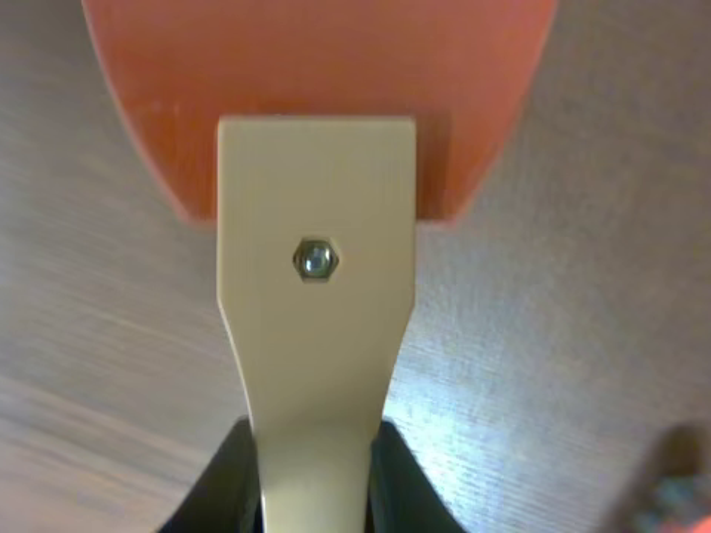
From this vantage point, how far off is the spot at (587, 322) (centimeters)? The camera is 16.7 cm from the spot at (587, 322).
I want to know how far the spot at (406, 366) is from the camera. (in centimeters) 16.6 cm, roughly.
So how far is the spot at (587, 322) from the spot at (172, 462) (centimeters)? Just about 15.4 cm.
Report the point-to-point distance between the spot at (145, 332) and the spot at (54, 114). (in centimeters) That's roughly 7.4 cm.
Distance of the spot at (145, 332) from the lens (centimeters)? Looks like 15.7 cm.
